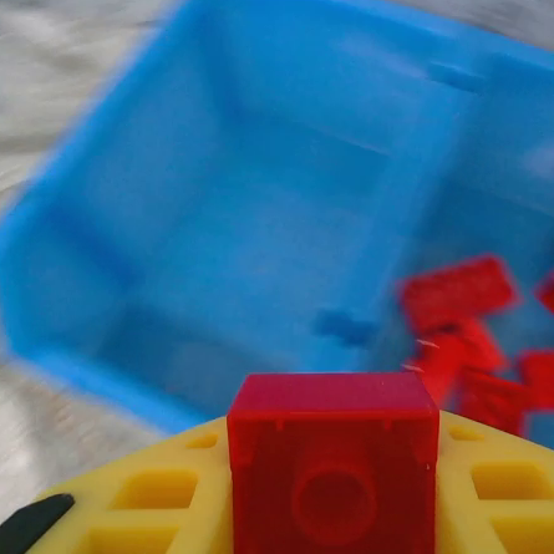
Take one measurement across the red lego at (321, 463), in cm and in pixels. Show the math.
True size ≈ 2.9 cm
Endpoints: (230, 463), (437, 463)
Size in pixels = 437 − 230 = 207 px
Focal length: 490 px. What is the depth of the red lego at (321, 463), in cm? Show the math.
Depth = focal length × true size ÷ size in pixels = 490 × 2.9 ÷ 207 = 6.9 cm
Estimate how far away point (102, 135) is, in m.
0.23
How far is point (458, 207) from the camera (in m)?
0.33
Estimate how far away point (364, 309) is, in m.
0.19
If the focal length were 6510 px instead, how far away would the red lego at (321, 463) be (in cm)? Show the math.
Depth = focal length × true size ÷ size in pixels = 6510 × 2.9 ÷ 207 = 91.2 cm
